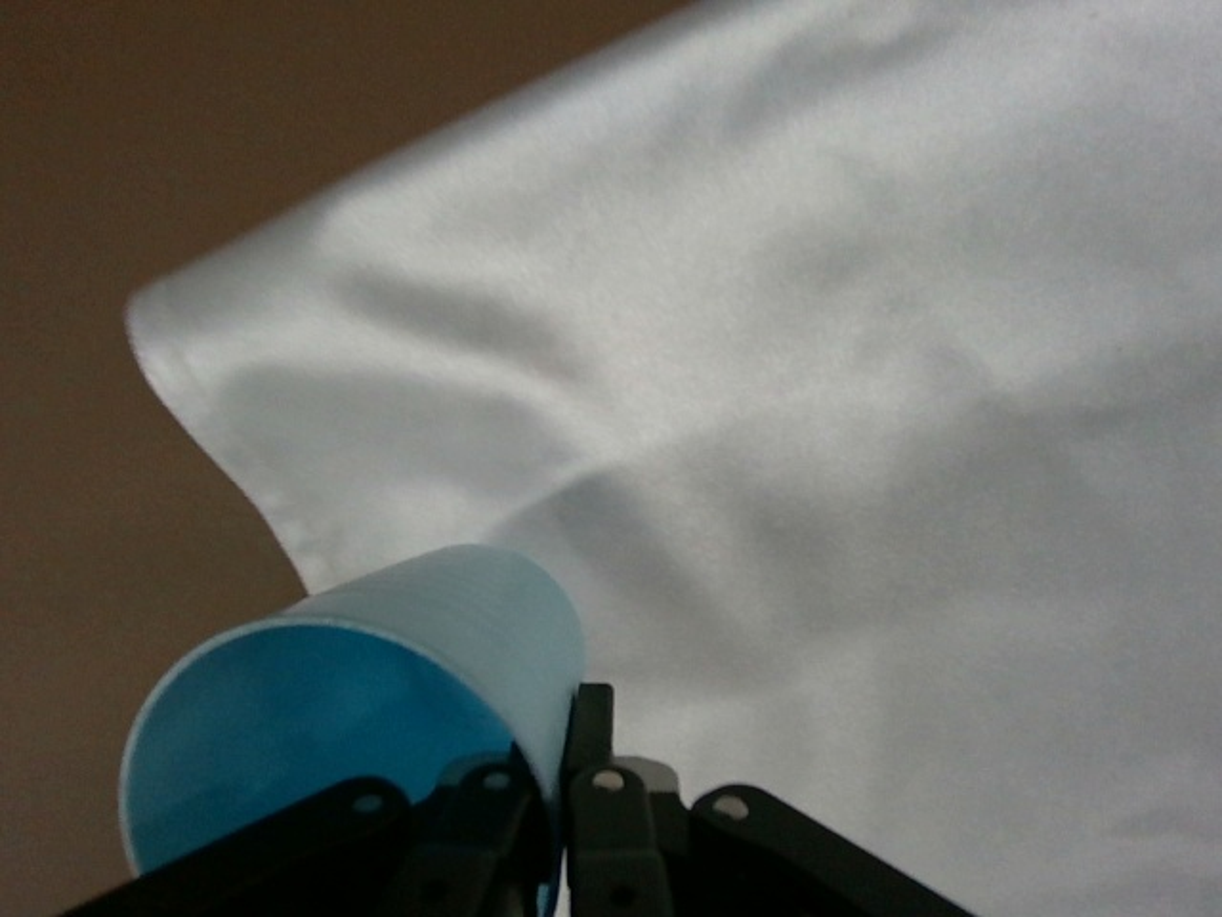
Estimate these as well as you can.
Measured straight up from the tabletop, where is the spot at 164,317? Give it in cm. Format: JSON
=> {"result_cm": 2.0}
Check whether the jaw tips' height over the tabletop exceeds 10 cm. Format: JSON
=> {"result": false}
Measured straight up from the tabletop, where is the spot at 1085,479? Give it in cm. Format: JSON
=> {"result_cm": 0.0}
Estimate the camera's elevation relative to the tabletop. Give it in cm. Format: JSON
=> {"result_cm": 21.6}
